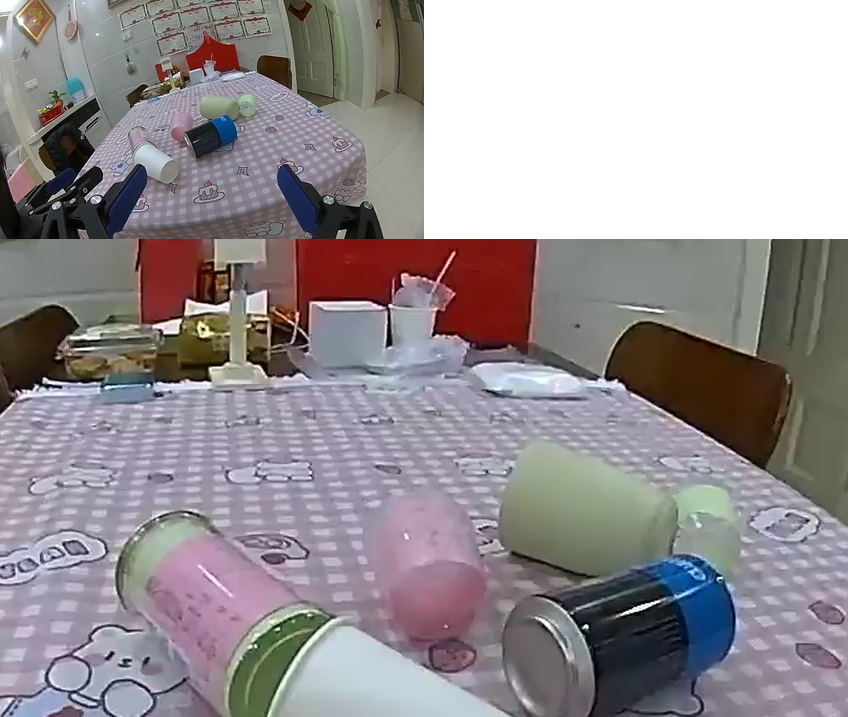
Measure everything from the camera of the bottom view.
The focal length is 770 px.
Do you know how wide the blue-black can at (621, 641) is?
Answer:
Approx. 6.2 cm
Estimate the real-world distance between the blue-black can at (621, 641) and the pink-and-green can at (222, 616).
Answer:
Approx. 17.6 cm
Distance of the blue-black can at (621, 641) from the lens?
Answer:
Approx. 33.5 cm
